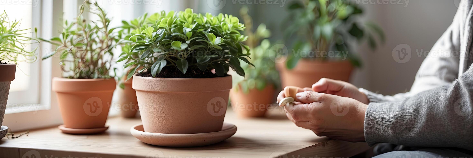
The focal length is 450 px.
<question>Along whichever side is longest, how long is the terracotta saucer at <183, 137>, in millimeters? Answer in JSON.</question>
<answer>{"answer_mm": 165}</answer>
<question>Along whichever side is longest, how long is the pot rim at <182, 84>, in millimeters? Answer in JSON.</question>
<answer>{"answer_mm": 157}</answer>
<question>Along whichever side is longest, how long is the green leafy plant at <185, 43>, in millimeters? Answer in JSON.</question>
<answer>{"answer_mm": 201}</answer>
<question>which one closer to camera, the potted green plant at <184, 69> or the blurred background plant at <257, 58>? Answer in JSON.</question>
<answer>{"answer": "potted green plant"}</answer>
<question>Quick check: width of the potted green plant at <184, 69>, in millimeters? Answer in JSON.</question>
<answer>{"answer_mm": 208}</answer>
